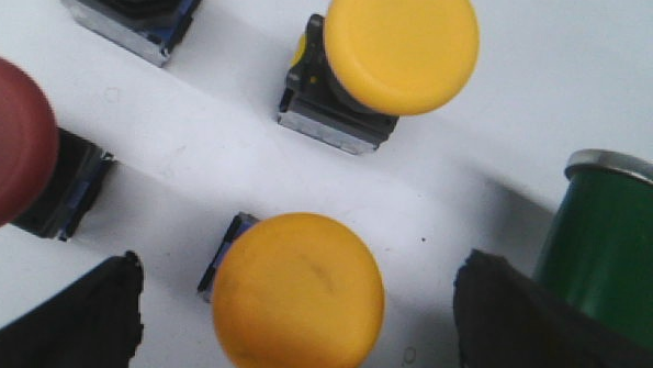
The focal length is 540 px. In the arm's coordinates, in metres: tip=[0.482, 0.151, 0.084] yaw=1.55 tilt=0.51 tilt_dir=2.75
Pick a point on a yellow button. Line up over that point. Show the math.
Yellow button: pixel (297, 297)
Where the gripper would land: (299, 322)
Offset right in the image ≈ 0.000 m
Offset up in the image ≈ 0.005 m
Image right, in the arm's axes = (cos(yaw), sin(yaw)) = (cos(1.55), sin(1.55)) = (0.021, 1.000)
Image up, in the arm's axes = (-sin(yaw), cos(yaw)) = (-1.000, 0.021)
Move = offset right × image right + offset up × image up = 0.000 × (0.021, 1.000) + 0.005 × (-1.000, 0.021) = (-0.005, 0.000) m
Target = tip + move = (0.482, 0.151) + (-0.005, 0.000) = (0.477, 0.151) m
Length of the move = √((-0.005)² + 0.000²) = 0.005 m
Lined up before the move (within 0.02 m)? 0.005 < 0.02, so yes
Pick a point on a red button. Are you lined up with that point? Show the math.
Red button: pixel (2, 121)
Where the gripper would land: (299, 322)
Offset right in the image ≈ -0.063 m
Offset up in the image ≈ 0.040 m
Image right, in the arm's axes = (cos(yaw), sin(yaw)) = (cos(1.55), sin(1.55)) = (0.021, 1.000)
Image up, in the arm's axes = (-sin(yaw), cos(yaw)) = (-1.000, 0.021)
Move = offset right × image right + offset up × image up = -0.063 × (0.021, 1.000) + 0.040 × (-1.000, 0.021) = (-0.041, -0.062) m
Target = tip + move = (0.482, 0.151) + (-0.041, -0.062) = (0.441, 0.089) m
Length of the move = √((-0.041)² + (-0.062)²) = 0.074 m
Lined up (within 0.02 m)? 0.074 ≥ 0.02, so no
